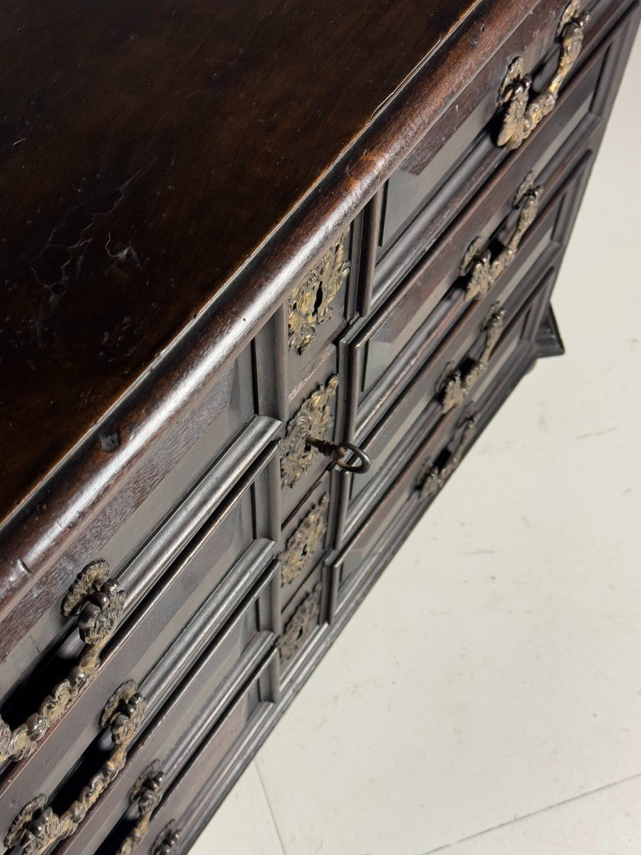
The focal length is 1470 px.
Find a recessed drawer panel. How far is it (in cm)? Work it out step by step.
Pixel: (436, 453)
Edges: (337, 612), (555, 268)
Apparent size = sqrt((555 - 337)^2 + (612 - 268)^2) = 407 px
Actual size ≈ 37.5 cm
Distance = focal length * actual size / apparent size = 1470 * 37.5 / 407 = 135.4 cm
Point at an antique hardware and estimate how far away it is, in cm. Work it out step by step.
Pixel: (503, 260)
Edges: (465, 298), (538, 187)
Apparent size = sqrt((538 - 465)^2 + (298 - 187)^2) = 133 px
Actual size ≈ 10.4 cm
Distance = focal length * actual size / apparent size = 1470 * 10.4 / 133 = 114.9 cm
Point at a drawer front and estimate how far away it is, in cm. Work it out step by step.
Pixel: (464, 256)
Edges: (356, 433), (602, 54)
Apparent size = sqrt((602 - 356)^2 + (433 - 54)^2) = 452 px
Actual size ≈ 33.7 cm
Distance = focal length * actual size / apparent size = 1470 * 33.7 / 452 = 109.6 cm
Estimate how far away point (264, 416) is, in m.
0.925
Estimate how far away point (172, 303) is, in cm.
79.6
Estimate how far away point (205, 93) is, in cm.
87.1
